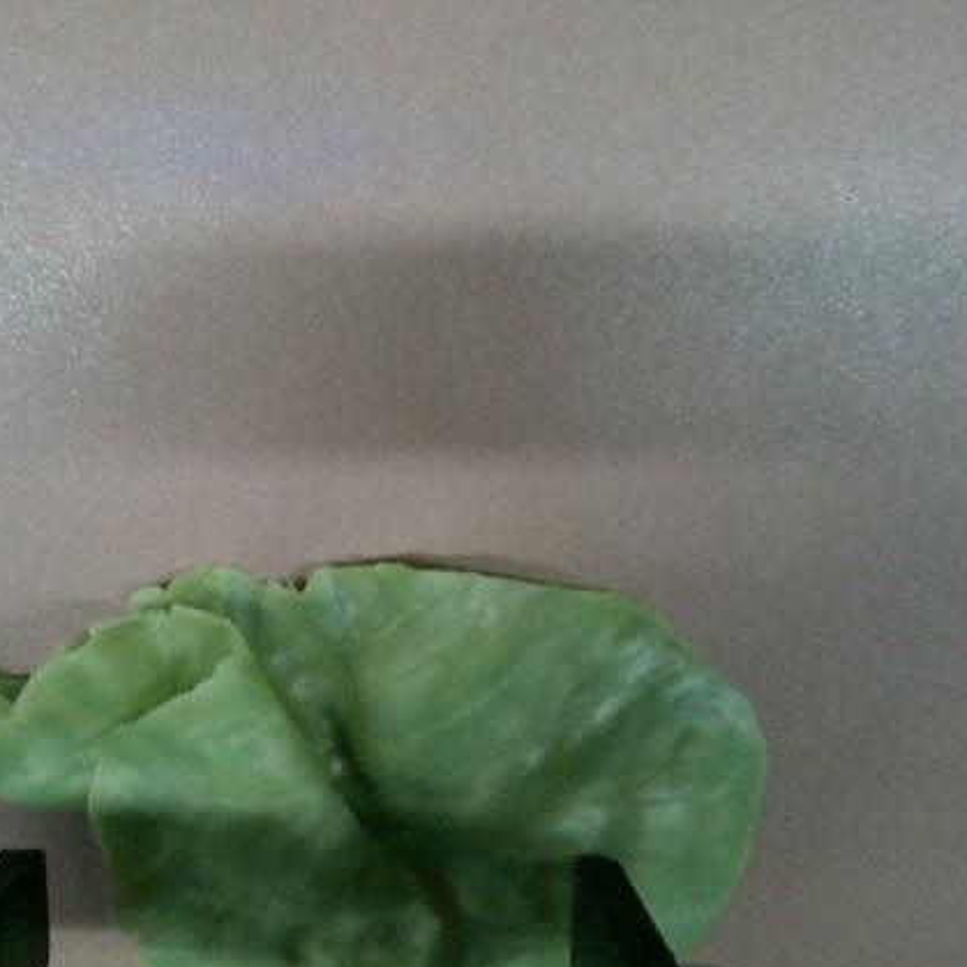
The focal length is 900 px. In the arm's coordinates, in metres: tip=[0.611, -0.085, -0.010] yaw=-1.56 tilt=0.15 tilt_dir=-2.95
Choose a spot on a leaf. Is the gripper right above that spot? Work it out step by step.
Leaf: pixel (384, 808)
Where the gripper would land: (311, 902)
Offset right in the picture ≈ 0.013 m
Offset up in the picture ≈ 0.025 m
Picture right, in the arm's axes = (cos(yaw), sin(yaw)) = (cos(-1.56), sin(-1.56)) = (0.011, -1.000)
Picture up, in the arm's axes = (-sin(yaw), cos(yaw)) = (1.000, 0.011)
Move = offset right × picture right + offset up × picture up = 0.013 × (0.011, -1.000) + 0.025 × (1.000, 0.011) = (0.025, -0.013) m
New position = tip + move = (0.611, -0.085) + (0.025, -0.013) = (0.636, -0.098) m
Length of the move = √(0.025² + (-0.013)²) = 0.028 m
Lined up (within 0.02 m)? 0.028 ≥ 0.02, so no
